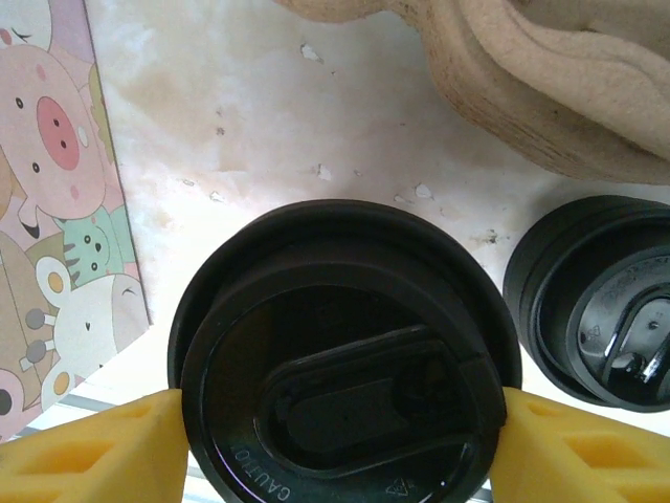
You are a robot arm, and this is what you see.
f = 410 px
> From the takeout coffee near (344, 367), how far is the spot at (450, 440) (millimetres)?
28
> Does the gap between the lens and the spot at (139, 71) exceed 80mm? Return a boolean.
true
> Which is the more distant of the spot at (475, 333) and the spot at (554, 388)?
spot at (554, 388)
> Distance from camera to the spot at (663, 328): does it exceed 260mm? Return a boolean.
false
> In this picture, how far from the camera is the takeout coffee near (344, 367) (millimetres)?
89
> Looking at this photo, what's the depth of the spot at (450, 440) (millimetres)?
90
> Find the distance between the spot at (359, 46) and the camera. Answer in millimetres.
184
